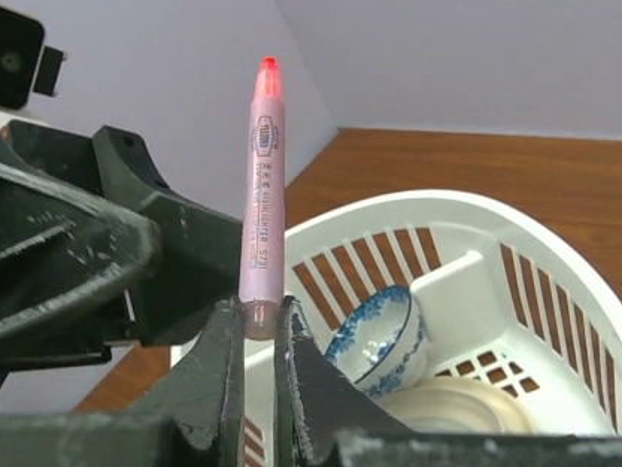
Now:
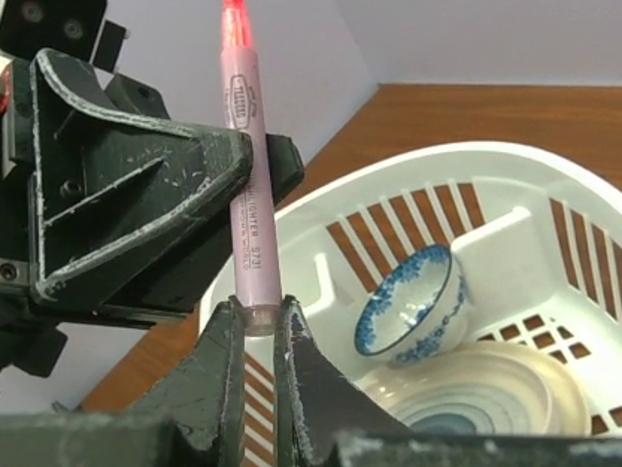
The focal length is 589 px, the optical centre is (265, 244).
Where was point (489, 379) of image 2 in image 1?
[447, 413]
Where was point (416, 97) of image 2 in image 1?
[374, 143]
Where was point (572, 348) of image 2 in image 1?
[522, 382]
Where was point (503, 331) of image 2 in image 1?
[459, 367]
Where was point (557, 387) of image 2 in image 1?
[509, 419]
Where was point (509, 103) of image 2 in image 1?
[460, 151]
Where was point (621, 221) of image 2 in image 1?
[562, 265]
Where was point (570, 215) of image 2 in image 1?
[518, 259]
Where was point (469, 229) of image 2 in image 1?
[426, 270]
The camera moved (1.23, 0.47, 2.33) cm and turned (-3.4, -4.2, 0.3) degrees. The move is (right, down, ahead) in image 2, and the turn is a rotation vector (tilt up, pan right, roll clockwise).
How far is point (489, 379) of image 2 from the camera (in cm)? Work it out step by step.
Same point in image 1: (447, 413)
Lens distortion: small
Corrected for the turn = (447, 413) rotated by (3.4, 4.2, -0.3) degrees = (493, 378)
Parallax in x = 493 - 489 = 4 px, too small to triangulate
Depth by eye ≈ 45.8 cm
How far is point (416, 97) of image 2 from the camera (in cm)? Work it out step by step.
Same point in image 1: (374, 143)
Lens distortion: small
Corrected for the turn = (374, 143) rotated by (3.4, 4.2, -0.3) degrees = (420, 104)
Parallax in y = 104 - 97 = 7 px, too small to triangulate
Depth by eye ≈ 90.8 cm
